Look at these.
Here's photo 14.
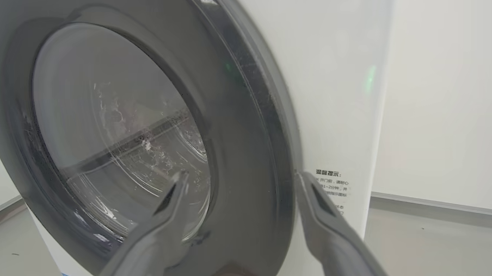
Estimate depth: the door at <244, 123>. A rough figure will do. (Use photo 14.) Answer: 8 inches, roughly.
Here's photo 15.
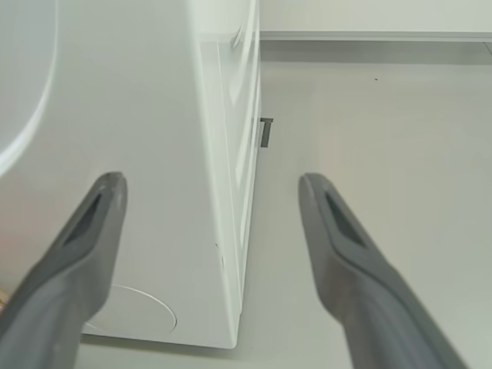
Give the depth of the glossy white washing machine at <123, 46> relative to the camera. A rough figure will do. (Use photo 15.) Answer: 9 inches from the camera.
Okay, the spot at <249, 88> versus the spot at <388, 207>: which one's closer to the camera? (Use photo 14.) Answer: Going with the spot at <249, 88>.
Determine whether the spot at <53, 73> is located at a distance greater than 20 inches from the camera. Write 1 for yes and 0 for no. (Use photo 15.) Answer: 0
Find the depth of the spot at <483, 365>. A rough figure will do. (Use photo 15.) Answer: The spot at <483, 365> sits about 19 inches away.
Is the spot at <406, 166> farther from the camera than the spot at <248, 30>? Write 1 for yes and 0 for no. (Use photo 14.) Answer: 1
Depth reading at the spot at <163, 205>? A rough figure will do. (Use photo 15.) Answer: Maybe 12 inches.
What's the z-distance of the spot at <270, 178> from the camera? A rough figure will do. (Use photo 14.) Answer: About 8 inches.
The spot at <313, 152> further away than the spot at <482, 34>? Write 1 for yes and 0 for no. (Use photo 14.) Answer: 0
